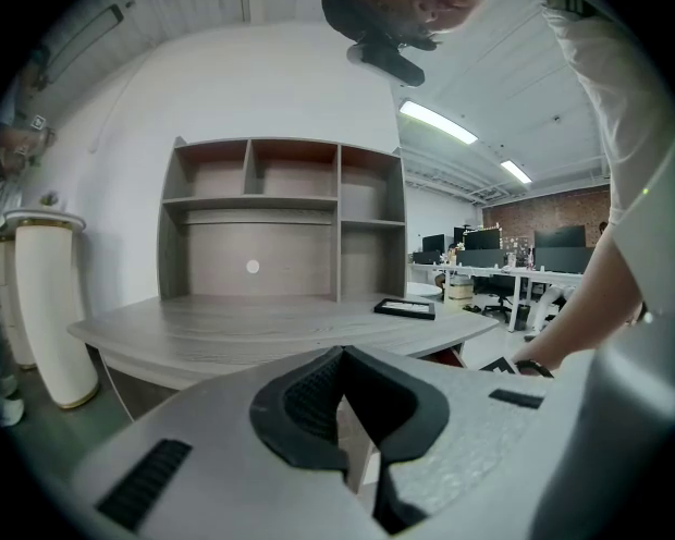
Check whether the camera can see a flat black tray. Yes
